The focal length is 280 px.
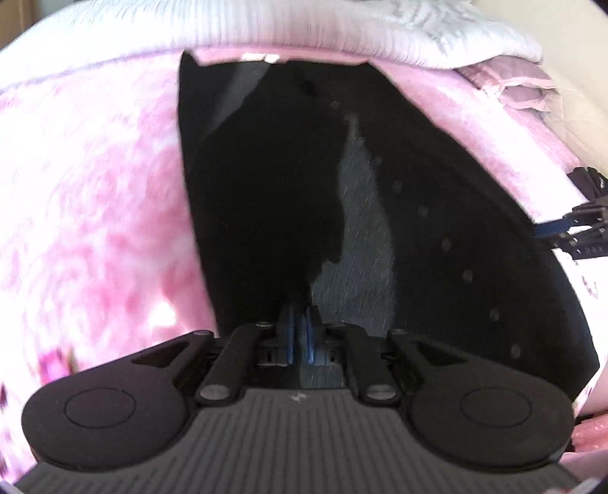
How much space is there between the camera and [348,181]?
206 mm

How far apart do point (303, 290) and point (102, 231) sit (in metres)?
0.149

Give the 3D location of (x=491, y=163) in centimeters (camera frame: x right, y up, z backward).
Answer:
(30.9, 12.5, -36.2)

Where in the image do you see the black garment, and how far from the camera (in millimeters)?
(274, 198), 183 millimeters

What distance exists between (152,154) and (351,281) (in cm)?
21.0

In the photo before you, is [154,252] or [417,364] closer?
[417,364]

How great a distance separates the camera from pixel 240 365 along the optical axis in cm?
6.9

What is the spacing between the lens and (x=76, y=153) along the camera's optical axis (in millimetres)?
222

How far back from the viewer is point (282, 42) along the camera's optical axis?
0.519 m

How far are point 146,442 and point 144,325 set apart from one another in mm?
111

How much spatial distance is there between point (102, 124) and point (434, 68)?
33.44 inches

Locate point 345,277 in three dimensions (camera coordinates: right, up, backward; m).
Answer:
(0.028, -0.021, -0.162)

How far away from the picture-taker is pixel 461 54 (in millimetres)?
619

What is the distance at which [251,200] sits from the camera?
0.179 meters

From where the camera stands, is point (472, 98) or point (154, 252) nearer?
point (154, 252)

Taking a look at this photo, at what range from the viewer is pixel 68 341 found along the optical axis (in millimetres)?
114

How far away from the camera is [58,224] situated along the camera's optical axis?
16.3 cm

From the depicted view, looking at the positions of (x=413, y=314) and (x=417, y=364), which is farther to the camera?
(x=413, y=314)
